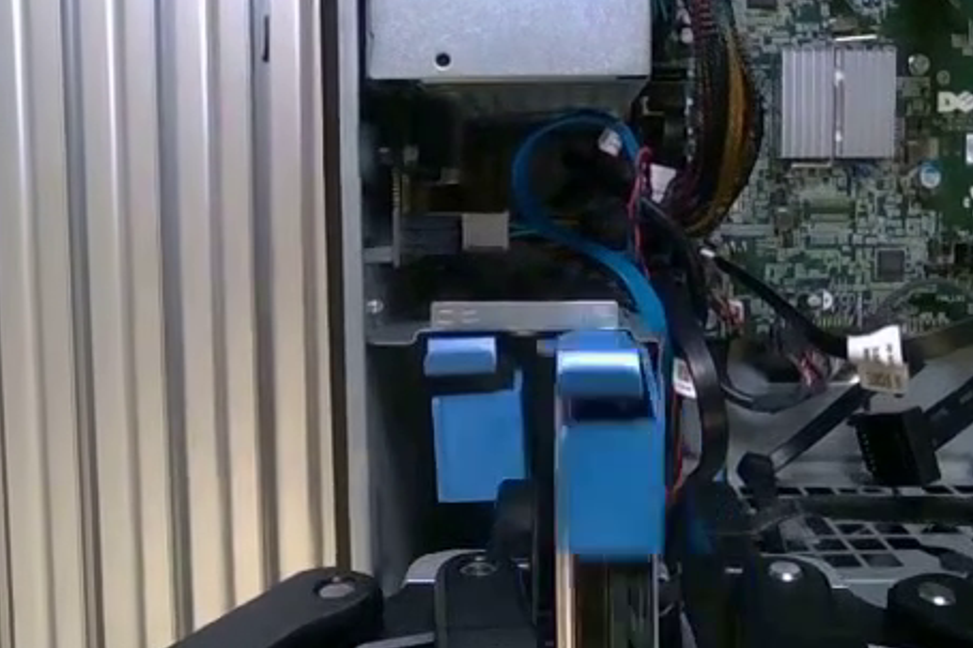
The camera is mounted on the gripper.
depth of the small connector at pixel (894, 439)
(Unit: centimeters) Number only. 15.8
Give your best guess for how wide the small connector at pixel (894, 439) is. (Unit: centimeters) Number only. 1.4
